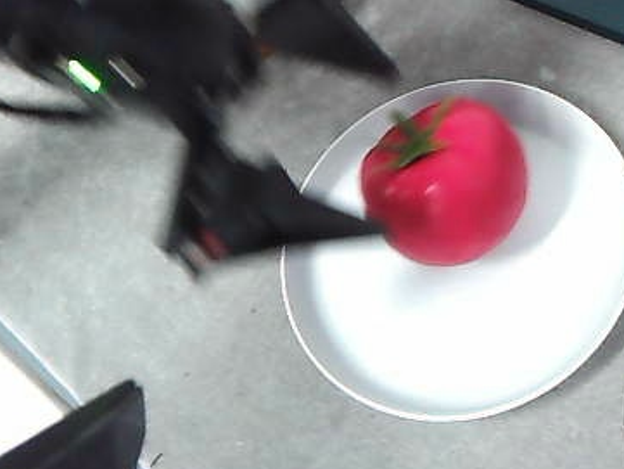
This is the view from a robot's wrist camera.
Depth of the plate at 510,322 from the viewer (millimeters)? Maybe 370 mm.
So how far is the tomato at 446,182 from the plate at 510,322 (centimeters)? They're about 8.4 cm apart.
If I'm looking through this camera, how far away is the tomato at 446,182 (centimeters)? Its depth is about 33.2 cm.
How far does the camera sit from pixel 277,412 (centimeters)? It's roughly 40.7 cm from the lens.
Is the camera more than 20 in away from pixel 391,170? no
